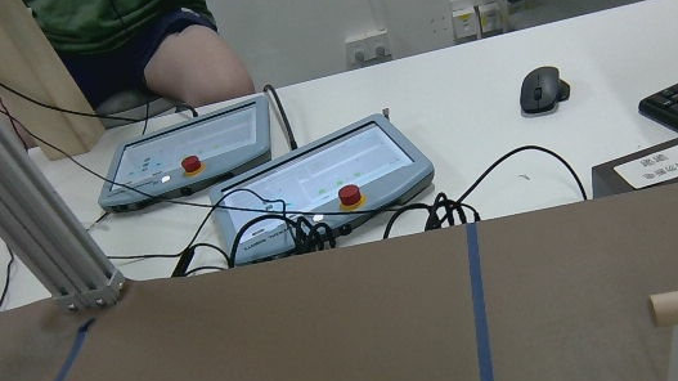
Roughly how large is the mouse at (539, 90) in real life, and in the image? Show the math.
Actual size ≈ 7.4 cm
Opposite edges: (521, 90), (569, 90)
Size in pixels = 569 − 521 = 48 px
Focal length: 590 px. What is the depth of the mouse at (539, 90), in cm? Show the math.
Distance = focal length × actual size / size in pixels = 590 × 7.4 / 48 = 91.0 cm
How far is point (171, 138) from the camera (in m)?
1.09
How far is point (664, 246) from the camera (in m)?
0.50
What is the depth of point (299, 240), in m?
0.67
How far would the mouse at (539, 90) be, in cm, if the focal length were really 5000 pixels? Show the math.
Distance = focal length × actual size / size in pixels = 5000 × 7.4 / 48 = 770.8 cm
